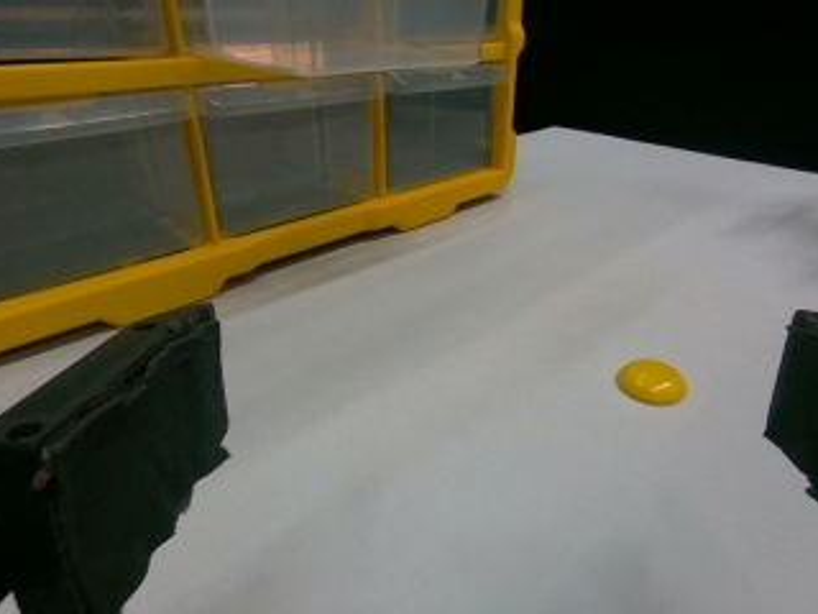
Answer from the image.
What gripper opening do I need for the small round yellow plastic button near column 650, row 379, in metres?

0.029 metres

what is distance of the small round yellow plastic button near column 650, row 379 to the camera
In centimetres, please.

24.0 centimetres

